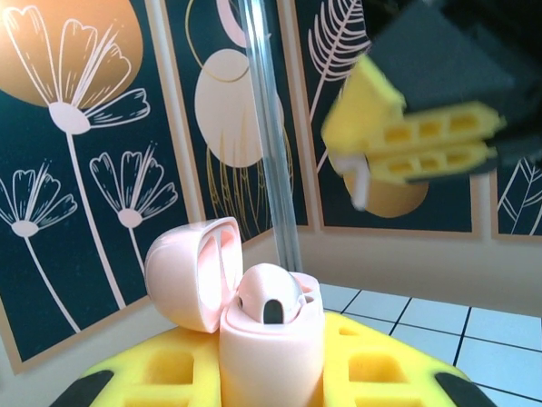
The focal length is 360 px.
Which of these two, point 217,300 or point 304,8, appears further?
point 304,8

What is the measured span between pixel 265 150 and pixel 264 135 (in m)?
0.034

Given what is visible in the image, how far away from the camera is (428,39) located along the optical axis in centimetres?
13.7

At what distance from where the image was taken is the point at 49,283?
18.80 inches

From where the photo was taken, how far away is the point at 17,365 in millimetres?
449

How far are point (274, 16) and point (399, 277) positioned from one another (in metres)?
0.625

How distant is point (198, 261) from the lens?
0.072 metres

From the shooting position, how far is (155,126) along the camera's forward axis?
613mm

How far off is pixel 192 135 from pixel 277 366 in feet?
2.150

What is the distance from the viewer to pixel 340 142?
0.488 ft

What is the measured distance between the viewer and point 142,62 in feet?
1.934

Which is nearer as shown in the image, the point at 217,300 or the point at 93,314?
the point at 217,300

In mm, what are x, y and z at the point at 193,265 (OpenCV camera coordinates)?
(-14, 11, 65)

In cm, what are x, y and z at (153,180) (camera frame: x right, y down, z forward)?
(-20.0, -3.9, 61.0)

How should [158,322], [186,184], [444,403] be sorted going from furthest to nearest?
[186,184]
[158,322]
[444,403]

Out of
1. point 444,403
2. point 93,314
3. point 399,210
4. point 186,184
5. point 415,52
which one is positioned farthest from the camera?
point 399,210

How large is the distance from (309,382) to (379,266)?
0.768 m

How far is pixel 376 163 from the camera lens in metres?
0.158

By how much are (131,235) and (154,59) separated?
302 mm

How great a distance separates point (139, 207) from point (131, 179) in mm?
48

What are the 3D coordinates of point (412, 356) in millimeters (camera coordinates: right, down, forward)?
(27, 29, 68)

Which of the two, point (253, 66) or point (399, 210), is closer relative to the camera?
point (399, 210)

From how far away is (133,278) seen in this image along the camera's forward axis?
0.578 meters
